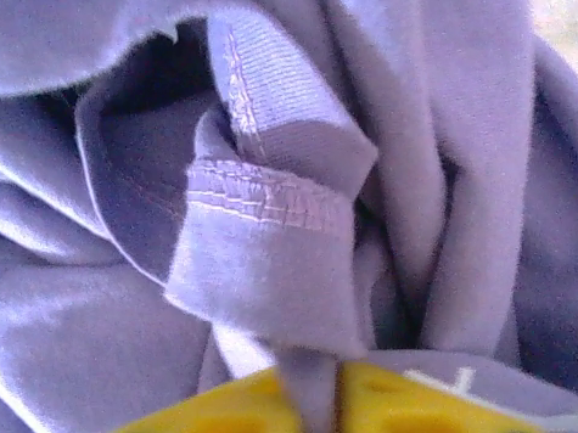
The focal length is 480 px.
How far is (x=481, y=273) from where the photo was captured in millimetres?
99

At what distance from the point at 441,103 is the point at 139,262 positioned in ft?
0.24

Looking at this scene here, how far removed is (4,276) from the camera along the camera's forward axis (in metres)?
0.12

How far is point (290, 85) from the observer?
76mm

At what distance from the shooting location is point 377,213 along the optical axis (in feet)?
0.34

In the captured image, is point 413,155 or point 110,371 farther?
point 110,371

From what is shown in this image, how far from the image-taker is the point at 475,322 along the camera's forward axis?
0.328 ft

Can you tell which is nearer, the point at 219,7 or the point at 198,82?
the point at 219,7

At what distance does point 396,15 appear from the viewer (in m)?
0.08

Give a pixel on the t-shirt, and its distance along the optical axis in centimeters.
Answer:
[285, 229], 7.2 centimeters

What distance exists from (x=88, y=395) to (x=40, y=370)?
0.01 m

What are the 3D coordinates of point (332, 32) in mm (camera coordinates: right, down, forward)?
(8, -32, 82)

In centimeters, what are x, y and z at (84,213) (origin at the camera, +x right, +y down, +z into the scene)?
(-4.7, -0.1, 11.4)

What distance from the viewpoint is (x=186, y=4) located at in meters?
0.07

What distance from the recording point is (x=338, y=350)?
0.245 ft

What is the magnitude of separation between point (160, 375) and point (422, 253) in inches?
2.72

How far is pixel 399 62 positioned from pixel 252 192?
3.5 cm

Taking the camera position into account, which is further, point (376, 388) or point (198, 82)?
point (198, 82)
